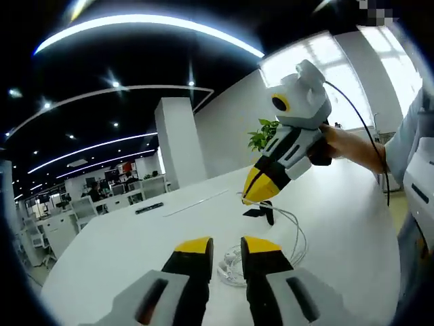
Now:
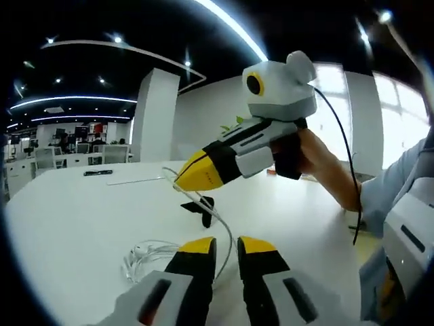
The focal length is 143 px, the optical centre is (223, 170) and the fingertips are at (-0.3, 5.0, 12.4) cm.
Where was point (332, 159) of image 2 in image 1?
[354, 141]
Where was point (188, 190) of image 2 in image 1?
[257, 201]
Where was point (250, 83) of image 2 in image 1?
[276, 103]
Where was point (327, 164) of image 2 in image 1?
[351, 145]
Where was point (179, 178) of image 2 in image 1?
[247, 195]
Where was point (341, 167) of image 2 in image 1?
[362, 143]
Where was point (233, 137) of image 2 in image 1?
[275, 151]
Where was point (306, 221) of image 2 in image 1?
[349, 195]
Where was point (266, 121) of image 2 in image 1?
[296, 130]
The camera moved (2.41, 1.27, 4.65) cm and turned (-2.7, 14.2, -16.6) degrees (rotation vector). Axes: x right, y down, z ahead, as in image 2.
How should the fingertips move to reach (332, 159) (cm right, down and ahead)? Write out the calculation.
Same point in image 1: (354, 141)
Lens distortion: too large to triangulate
Depth by eye ≈ 15.2 cm
Right of the camera ≈ 14.7 cm
Down from the camera ≈ -1.5 cm
Offset = (right, down, depth) - fingertips = (14.7, -1.5, 15.2) - (-0.3, 5.0, 12.4) = (15.0, -6.5, 2.8) cm
Between the fingers? no
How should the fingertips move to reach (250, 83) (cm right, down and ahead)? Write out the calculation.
Same point in image 1: (276, 103)
Lens distortion: too large to triangulate
Depth by eye ≈ 13.5 cm
Right of the camera ≈ 3.0 cm
Down from the camera ≈ -9.7 cm
Offset = (right, down, depth) - fingertips = (3.0, -9.7, 13.5) - (-0.3, 5.0, 12.4) = (3.3, -14.7, 1.1) cm
Between the fingers? no
